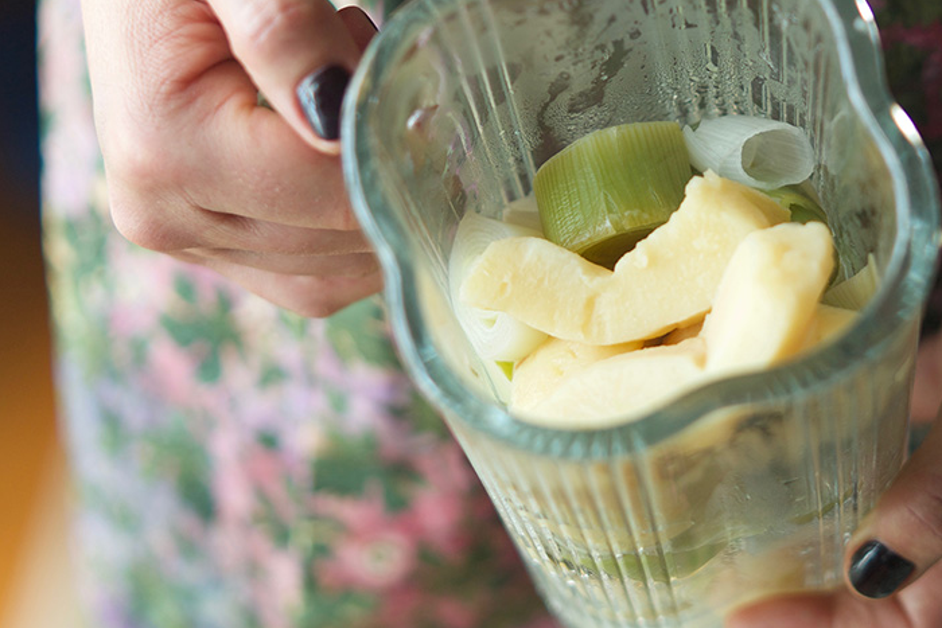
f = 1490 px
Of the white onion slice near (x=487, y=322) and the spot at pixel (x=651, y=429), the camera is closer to the spot at pixel (x=651, y=429).
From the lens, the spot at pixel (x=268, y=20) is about 0.376 metres away.
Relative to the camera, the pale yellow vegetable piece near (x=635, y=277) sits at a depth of 0.347 metres.
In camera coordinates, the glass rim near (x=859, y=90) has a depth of 0.347 metres.
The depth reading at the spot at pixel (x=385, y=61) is 0.363 metres.
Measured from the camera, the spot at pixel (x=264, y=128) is 0.398 metres away.
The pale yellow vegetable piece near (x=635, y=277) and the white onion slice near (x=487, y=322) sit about 0.046 metres from each other.
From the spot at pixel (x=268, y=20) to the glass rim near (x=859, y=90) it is 0.150 metres.
